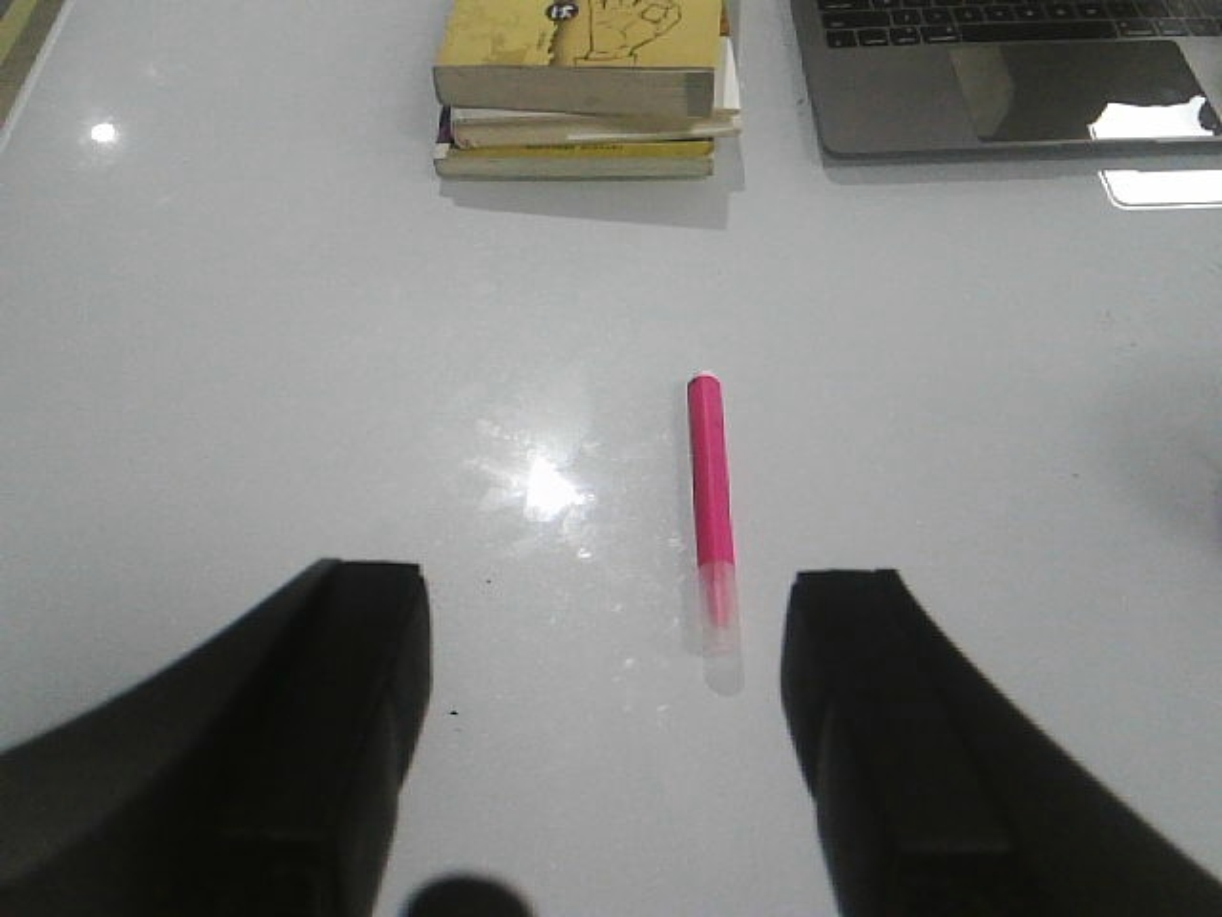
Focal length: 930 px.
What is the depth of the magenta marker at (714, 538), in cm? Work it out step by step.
Real size ≈ 12.4 cm
Opposite edges: (703, 373), (722, 653)
Apparent size = √((722 − 703)² + (653 − 373)²) = 281 px
Depth = focal length × real size ÷ apparent size = 930 × 12.4 ÷ 281 = 41.0 cm
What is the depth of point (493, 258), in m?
0.49
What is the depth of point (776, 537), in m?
0.40
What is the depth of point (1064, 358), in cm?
44.7
